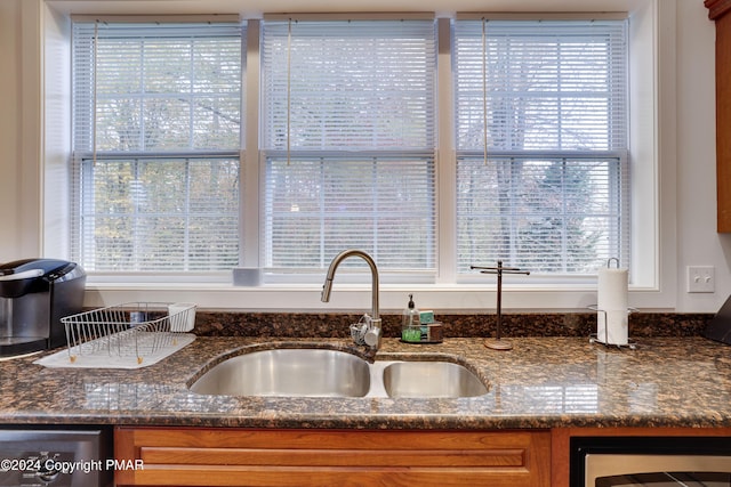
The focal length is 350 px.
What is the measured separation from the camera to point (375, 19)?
1.64 m

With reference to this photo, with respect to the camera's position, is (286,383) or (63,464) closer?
(63,464)

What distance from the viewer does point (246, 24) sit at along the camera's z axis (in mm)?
1674

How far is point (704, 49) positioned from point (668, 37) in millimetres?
165

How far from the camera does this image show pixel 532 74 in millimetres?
1665

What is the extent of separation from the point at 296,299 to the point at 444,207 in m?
0.79

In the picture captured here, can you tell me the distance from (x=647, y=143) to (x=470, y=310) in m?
1.10

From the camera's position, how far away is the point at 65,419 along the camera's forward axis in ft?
2.72

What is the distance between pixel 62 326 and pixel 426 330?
141 cm

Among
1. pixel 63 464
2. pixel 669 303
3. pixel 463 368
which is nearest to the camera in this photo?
pixel 63 464

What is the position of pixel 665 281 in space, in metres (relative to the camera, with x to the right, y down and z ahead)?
(1.28, 0.16, 1.50)

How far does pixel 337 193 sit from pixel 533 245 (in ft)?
3.15

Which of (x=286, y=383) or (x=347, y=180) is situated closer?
(x=286, y=383)

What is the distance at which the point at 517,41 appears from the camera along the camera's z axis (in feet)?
5.47

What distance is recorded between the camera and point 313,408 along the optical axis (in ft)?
2.86

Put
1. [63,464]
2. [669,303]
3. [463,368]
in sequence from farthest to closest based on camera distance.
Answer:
1. [669,303]
2. [463,368]
3. [63,464]

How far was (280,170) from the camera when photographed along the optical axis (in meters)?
1.67

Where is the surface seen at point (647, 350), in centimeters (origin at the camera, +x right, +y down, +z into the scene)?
(105, 40, 131)

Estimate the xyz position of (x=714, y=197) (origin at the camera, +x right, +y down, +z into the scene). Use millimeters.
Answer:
(1500, -196, 1514)

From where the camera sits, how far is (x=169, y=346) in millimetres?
1359

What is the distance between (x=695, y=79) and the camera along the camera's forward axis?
1.52 meters

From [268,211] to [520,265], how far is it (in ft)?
3.98

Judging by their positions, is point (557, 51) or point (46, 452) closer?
point (46, 452)
